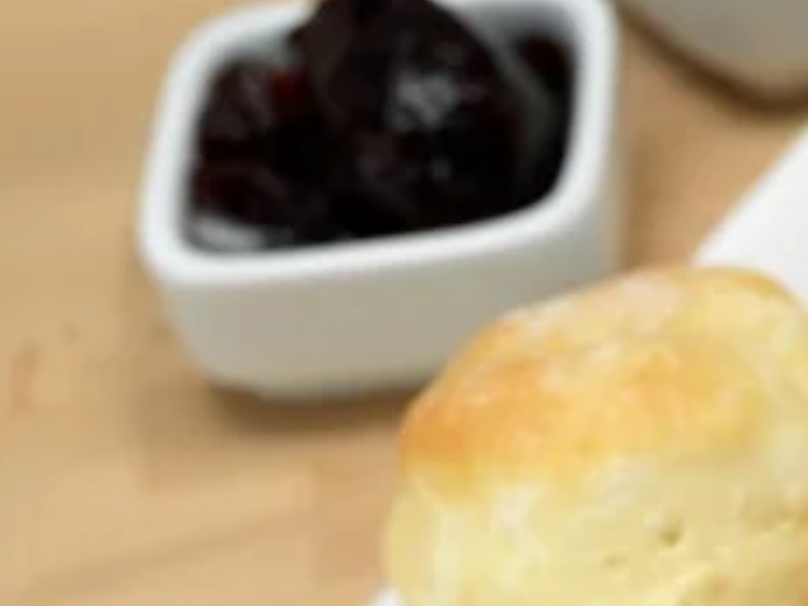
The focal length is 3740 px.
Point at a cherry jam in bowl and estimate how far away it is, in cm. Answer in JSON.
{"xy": [379, 176], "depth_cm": 48.2}
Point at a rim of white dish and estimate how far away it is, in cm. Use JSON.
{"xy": [383, 250], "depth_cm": 47.9}
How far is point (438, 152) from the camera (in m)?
0.48
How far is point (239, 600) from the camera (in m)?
0.47
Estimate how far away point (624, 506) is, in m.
0.41
